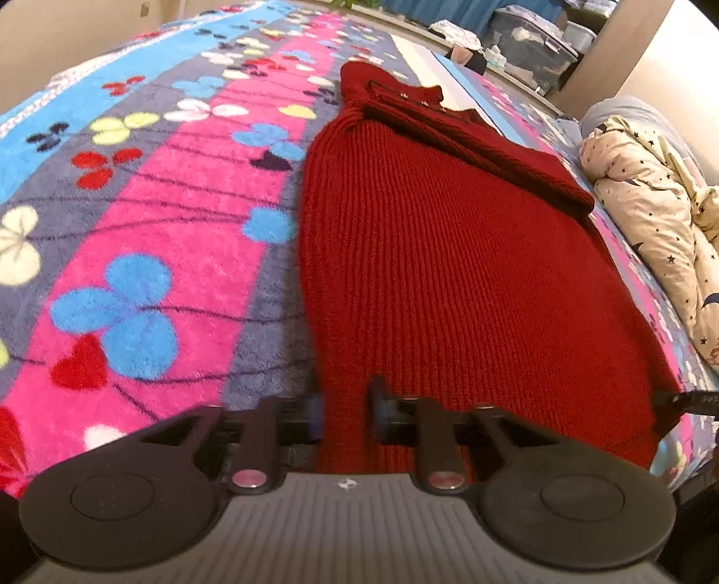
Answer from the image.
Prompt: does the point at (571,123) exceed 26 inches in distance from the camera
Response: yes

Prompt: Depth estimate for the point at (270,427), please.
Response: 0.080 metres

